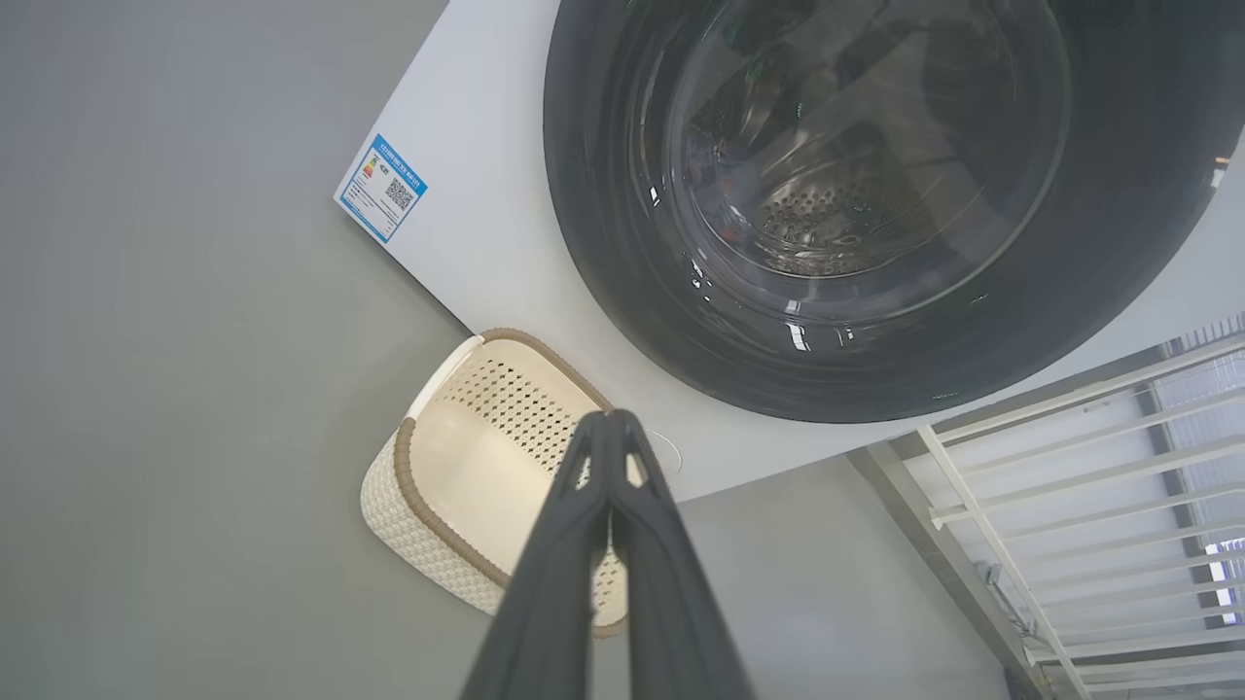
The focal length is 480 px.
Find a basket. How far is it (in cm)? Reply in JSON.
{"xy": [460, 472], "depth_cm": 50.9}
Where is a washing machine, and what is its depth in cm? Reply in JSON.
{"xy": [836, 215], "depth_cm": 40.6}
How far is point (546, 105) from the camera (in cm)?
36.8
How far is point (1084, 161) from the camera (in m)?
0.308
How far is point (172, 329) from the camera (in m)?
0.377
